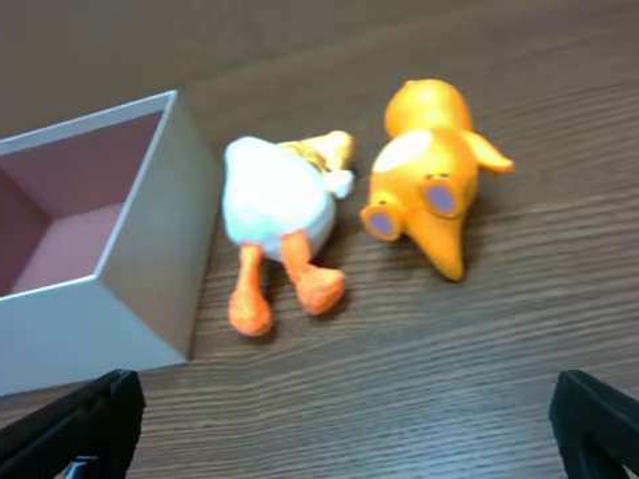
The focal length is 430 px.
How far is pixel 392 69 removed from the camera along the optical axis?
46.4 centimetres

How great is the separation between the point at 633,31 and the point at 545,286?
0.31 meters

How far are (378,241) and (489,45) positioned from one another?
0.28 metres

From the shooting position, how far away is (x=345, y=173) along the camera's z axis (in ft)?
0.97

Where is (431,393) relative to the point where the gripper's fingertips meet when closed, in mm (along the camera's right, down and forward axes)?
(54, 45, 126)

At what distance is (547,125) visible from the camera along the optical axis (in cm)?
33.2

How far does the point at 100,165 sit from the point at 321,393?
0.29 m

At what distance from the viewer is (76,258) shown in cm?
39.0

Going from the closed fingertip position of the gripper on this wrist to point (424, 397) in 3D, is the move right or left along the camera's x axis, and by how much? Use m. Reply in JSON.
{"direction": "right", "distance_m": 0.050}

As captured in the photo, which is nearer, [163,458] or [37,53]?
[163,458]

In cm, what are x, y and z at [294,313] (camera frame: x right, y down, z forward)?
(-1.6, 4.8, 28.2)

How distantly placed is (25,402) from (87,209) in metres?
0.20

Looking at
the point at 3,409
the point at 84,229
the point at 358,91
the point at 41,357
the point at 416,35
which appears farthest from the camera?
the point at 416,35

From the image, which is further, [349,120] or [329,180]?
[349,120]

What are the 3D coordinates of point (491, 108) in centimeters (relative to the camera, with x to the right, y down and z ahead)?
(15.1, -11.5, 36.9)

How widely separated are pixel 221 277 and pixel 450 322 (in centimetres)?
16.8

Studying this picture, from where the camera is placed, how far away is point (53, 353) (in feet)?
0.87

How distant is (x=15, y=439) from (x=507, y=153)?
1.098ft

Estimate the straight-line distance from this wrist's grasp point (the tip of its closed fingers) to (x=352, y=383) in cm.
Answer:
15.0

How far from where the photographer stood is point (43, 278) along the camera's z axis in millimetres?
385

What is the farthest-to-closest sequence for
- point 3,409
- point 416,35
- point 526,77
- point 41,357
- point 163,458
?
point 416,35, point 526,77, point 3,409, point 41,357, point 163,458

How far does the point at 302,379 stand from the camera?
0.25 metres

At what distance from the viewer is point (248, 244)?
0.28m

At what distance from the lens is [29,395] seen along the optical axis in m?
0.30

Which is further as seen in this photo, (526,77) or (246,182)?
(526,77)

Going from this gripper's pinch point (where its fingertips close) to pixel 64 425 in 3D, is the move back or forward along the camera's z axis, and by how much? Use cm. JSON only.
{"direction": "back", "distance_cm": 2.2}

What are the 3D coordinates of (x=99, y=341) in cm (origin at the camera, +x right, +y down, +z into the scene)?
(-12.8, 5.9, 25.7)
